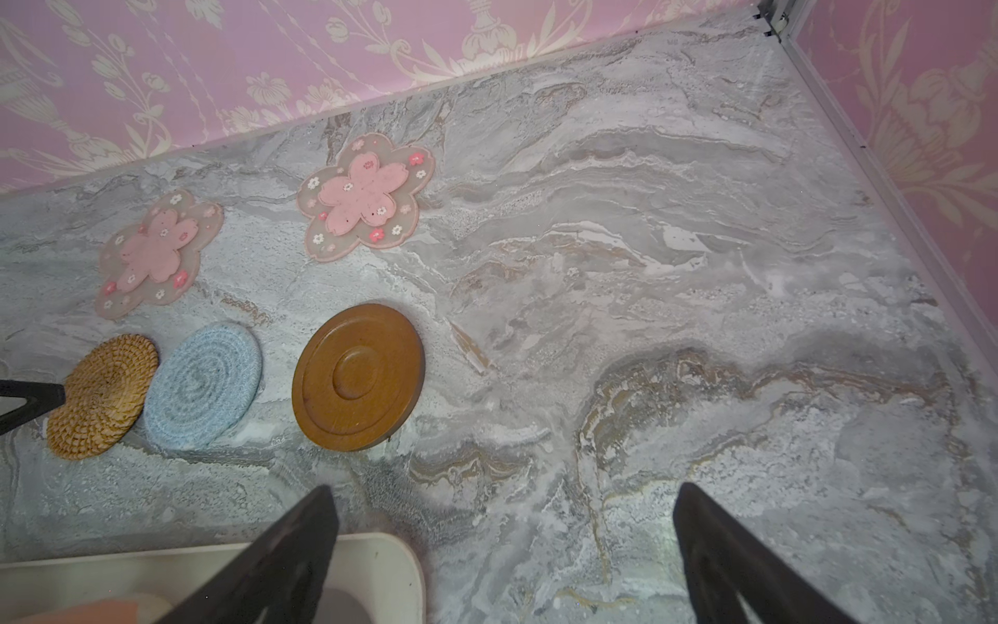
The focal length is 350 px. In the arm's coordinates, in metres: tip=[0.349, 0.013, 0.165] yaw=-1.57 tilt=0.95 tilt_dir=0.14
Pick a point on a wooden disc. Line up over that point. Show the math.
Wooden disc: pixel (362, 362)
Where the gripper would land: (542, 497)
Offset right in the picture ~ -0.141 m
Offset up in the picture ~ 0.092 m
Picture right, in the arm's axes = (cos(yaw), sin(yaw)) = (cos(-1.57), sin(-1.57)) = (0.001, -1.000)
Picture up, in the arm's axes = (-sin(yaw), cos(yaw)) = (1.000, 0.001)
Move = offset right * picture right + offset up * picture up = -0.141 * (0.001, -1.000) + 0.092 * (1.000, 0.001) = (0.092, 0.141) m
Goal = tip + move = (0.349, 0.013) + (0.092, 0.141) = (0.441, 0.154) m
Distance to move = sqrt(0.092**2 + 0.141**2) = 0.168 m
Lined up before the move (within 0.02 m)? 0.168 >= 0.02, so no
